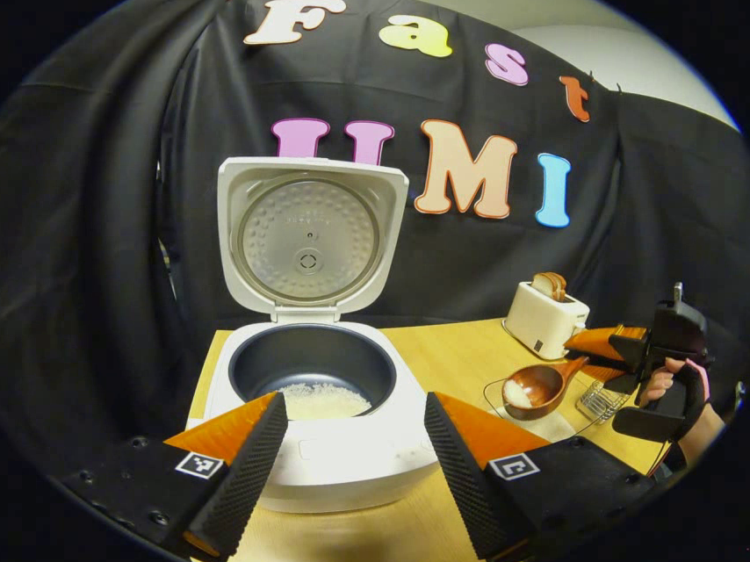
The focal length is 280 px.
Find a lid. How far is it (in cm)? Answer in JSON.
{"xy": [310, 208], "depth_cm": 31.7}
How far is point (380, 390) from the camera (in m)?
0.327
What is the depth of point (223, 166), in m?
0.264
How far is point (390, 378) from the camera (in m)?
0.296
